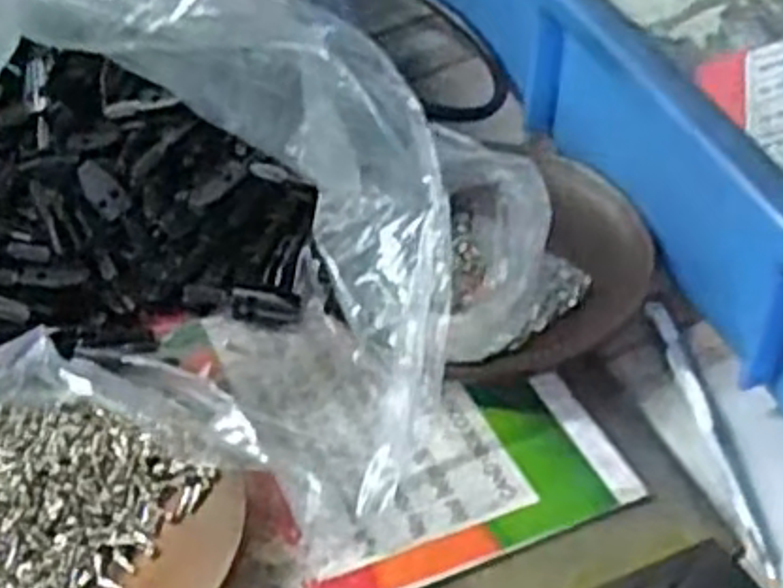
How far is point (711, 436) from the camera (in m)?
0.339
